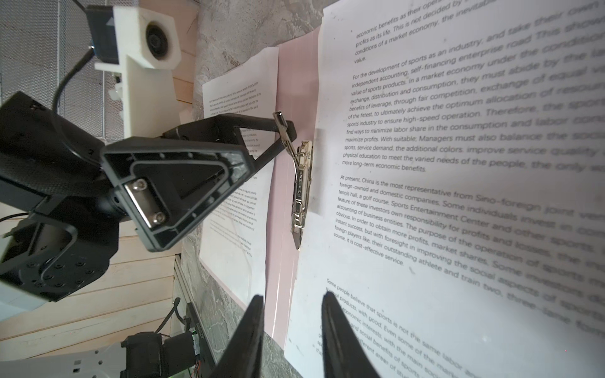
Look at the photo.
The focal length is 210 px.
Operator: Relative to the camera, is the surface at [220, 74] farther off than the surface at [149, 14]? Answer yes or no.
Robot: yes
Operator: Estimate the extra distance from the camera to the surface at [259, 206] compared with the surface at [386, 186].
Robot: 130 mm
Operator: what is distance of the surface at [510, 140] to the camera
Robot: 96 mm
